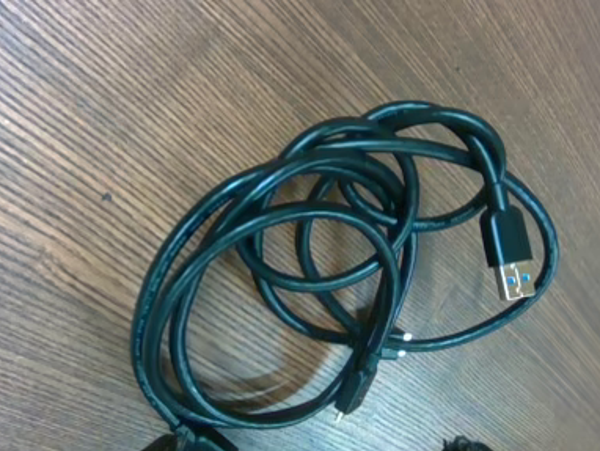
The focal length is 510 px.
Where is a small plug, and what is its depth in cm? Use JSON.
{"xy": [504, 228], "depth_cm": 17.4}
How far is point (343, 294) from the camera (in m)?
0.228
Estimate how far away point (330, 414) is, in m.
0.239
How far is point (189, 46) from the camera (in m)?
0.171
